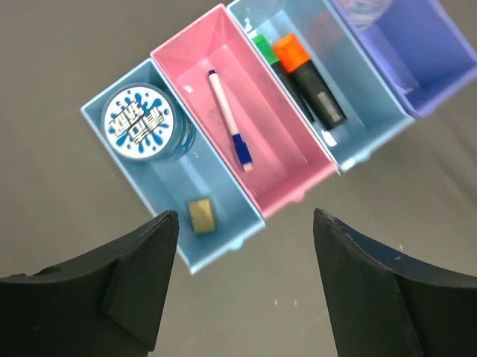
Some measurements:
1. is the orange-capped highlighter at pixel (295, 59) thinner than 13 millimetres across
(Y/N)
N
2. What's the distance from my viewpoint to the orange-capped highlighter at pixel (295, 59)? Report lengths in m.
approximately 0.294 metres
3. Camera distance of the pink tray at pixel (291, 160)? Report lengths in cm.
approximately 31.0 centimetres
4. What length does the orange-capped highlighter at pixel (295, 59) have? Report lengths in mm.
approximately 105 millimetres
